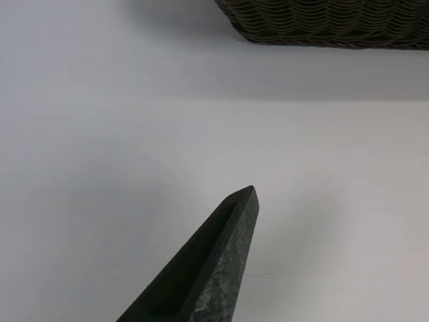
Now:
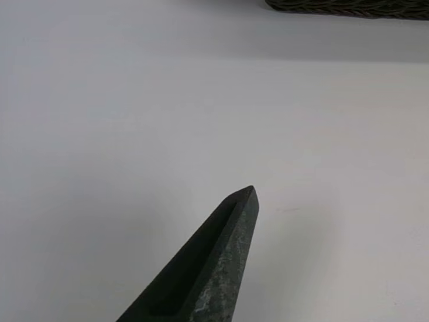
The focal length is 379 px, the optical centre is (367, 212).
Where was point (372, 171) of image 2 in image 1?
[352, 228]
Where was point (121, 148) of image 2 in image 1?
[80, 206]
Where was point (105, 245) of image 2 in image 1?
[61, 316]
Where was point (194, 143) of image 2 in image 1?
[158, 199]
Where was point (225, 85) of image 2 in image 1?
[194, 130]
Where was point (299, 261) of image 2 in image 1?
out of view
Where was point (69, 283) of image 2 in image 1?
out of view
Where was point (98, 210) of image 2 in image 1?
[53, 277]
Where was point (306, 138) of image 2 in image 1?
[281, 191]
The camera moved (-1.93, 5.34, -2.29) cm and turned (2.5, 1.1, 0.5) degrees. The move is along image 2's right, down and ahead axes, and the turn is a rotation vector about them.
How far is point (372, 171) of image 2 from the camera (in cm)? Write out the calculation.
Same point in image 1: (352, 228)
Lens distortion: small
With the camera's turn undone = (352, 228) rotated by (-2.5, -1.1, -0.5) degrees = (345, 245)
Shift in y = 245 - 171 = 74 px
Pixels from centre = 245 - 212 = 33 px
Depth = (focal length * move down - pixels from centre * move ahead) / shift = (379 * 5.34 - 33 * (-2.29)) / 74 = (2023.86 - (-75.57)) / 74 = 2099.43 / 74 = 28.4 cm
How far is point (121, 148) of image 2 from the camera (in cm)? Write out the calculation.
Same point in image 1: (80, 206)
Lens distortion: small
With the camera's turn undone = (80, 206) rotated by (-2.5, -1.1, -0.5) degrees = (68, 225)
Shift in y = 225 - 148 = 77 px
Pixels from centre = 225 - 212 = 13 px
Depth = (focal length * move down - pixels from centre * move ahead) / shift = (379 * 5.34 - 13 * (-2.29)) / 77 = (2023.86 - (-29.77)) / 77 = 2053.63 / 77 = 26.7 cm
